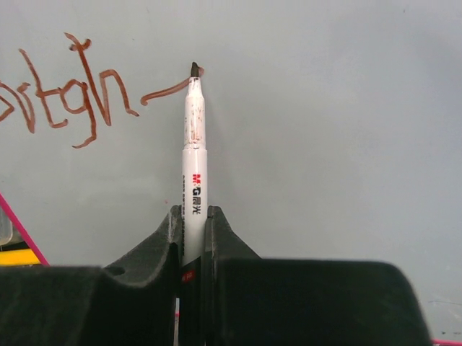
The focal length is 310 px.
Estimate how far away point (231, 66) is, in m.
0.134
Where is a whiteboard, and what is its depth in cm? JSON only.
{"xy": [360, 89], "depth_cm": 14.5}
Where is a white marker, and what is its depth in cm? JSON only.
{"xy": [194, 208], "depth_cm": 11.9}
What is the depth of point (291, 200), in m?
0.185
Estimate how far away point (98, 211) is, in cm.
20.0
